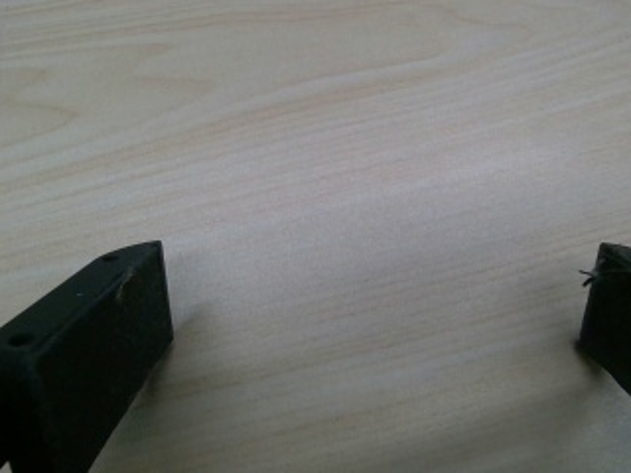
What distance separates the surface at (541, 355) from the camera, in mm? Its depth is about 95 mm.
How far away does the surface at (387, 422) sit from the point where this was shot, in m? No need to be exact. Roughly 0.09 m.
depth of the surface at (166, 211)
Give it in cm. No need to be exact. Its depth is about 12 cm.
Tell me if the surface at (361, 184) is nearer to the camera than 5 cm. no
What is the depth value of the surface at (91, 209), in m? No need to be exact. Its depth is about 0.12 m.
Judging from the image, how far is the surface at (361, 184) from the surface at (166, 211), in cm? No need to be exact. I'd say 5 cm.
